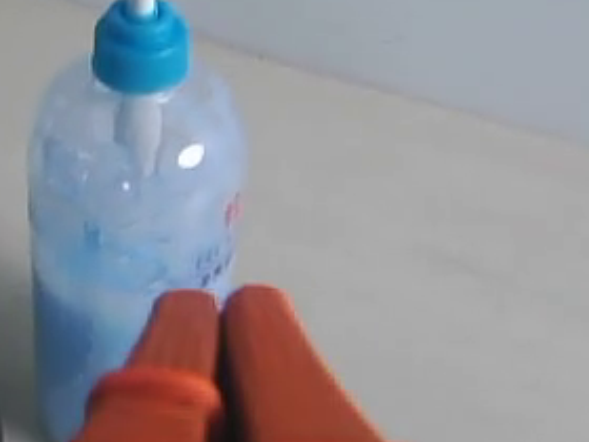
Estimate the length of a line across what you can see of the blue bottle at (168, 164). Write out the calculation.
Real size ≈ 8.4 cm
Endpoints: (29, 171), (245, 161)
Size in pixels = √((245 - 29)² + (171 - 161)²) = 216 px
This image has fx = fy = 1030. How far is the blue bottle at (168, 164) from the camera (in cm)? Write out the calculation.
Depth = focal length · real size / size in pixels = 1030 · 8.4 / 216 = 40.1 cm
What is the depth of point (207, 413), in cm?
9.2
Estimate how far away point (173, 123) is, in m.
0.39
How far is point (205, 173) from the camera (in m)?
0.39
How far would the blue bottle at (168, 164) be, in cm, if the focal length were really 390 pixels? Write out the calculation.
Depth = focal length · real size / size in pixels = 390 · 8.4 / 216 = 15.2 cm
